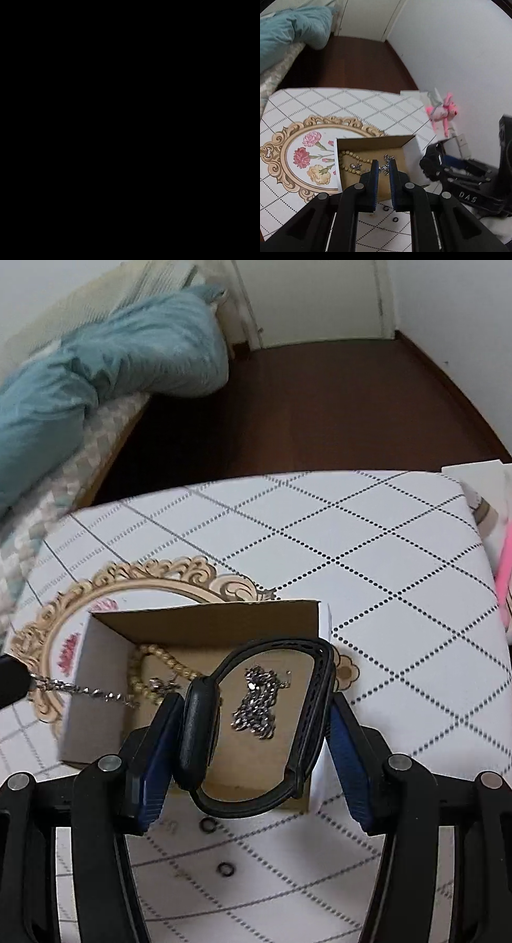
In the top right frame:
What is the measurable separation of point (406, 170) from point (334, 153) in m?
0.190

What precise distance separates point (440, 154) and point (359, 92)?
0.995 ft

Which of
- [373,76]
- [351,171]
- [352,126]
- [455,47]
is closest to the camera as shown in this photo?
[351,171]

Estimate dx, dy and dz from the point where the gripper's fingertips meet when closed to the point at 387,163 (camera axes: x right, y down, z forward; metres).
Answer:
(0.008, 0.050, 0.154)

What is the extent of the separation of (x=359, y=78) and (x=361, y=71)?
132 millimetres

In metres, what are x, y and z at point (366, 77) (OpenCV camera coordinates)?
(-0.188, -0.485, 1.112)

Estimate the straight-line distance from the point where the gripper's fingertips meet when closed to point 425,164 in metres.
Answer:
0.078

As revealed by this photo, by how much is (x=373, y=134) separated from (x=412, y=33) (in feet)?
5.000

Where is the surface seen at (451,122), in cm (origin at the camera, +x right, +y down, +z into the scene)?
(50.7, -3.0, 82.5)

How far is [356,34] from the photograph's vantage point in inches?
62.78

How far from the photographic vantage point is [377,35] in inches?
66.62

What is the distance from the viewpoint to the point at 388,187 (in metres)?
0.252

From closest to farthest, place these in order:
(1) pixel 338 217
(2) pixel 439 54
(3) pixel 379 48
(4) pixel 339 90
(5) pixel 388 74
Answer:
(1) pixel 338 217 → (4) pixel 339 90 → (2) pixel 439 54 → (5) pixel 388 74 → (3) pixel 379 48

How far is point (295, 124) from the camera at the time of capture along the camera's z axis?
0.239 meters

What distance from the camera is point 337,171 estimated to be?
0.169m

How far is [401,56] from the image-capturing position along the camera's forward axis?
1.462m

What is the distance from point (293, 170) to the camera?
189 millimetres

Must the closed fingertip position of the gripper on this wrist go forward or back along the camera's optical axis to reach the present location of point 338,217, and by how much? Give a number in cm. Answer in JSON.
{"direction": "back", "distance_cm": 8.7}

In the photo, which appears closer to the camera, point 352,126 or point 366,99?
point 352,126

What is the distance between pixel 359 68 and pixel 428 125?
104.7 centimetres

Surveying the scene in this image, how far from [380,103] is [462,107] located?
0.686m

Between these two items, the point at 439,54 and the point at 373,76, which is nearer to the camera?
the point at 439,54

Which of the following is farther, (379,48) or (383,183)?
(379,48)

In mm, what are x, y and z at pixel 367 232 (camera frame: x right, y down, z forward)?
(-39, 233, 179)

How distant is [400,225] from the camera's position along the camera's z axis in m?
0.211

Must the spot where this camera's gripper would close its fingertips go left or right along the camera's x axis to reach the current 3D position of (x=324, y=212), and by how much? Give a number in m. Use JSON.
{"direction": "left", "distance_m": 0.030}

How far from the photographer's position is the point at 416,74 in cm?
121.3
